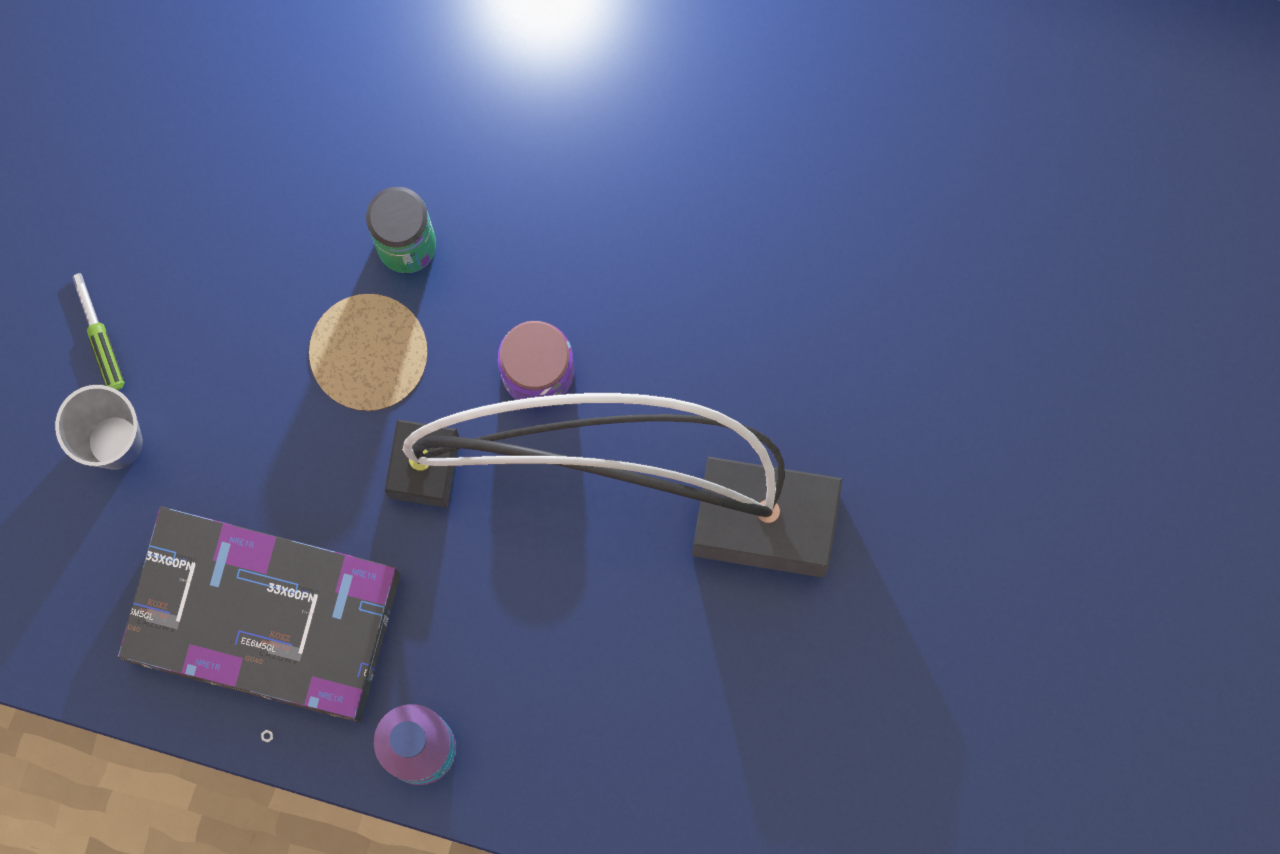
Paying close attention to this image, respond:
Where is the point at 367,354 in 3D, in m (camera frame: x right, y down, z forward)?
(-0.242, -0.064, 3.247)

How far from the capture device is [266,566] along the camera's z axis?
3.161m

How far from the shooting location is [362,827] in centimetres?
386.5

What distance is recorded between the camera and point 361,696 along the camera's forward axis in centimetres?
315.3

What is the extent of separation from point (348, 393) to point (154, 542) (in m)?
0.222

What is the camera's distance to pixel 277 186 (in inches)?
128.83

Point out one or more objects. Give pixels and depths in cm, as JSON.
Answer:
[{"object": "screwdriver", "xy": [99, 340], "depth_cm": 323.7}, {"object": "coaster", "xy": [368, 352], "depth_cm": 324.8}]

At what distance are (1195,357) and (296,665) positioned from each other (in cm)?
83.9

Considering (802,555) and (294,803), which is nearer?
(802,555)

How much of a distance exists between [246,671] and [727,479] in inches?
17.56

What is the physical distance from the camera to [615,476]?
9.936 feet

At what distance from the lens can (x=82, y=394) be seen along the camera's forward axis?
3.144 meters

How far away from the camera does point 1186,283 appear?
10.689ft

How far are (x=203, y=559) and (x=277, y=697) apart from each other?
136mm

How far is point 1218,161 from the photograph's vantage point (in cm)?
327.3

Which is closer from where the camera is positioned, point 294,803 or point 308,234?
point 308,234

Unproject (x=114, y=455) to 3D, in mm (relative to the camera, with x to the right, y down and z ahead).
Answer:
(-465, 25, 3236)
